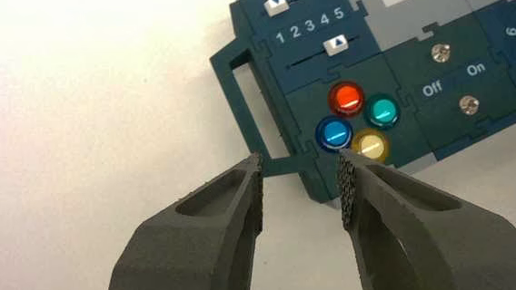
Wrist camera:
(1) the red button, width
Report lengths in m. Round it.
Solution: 0.03 m.
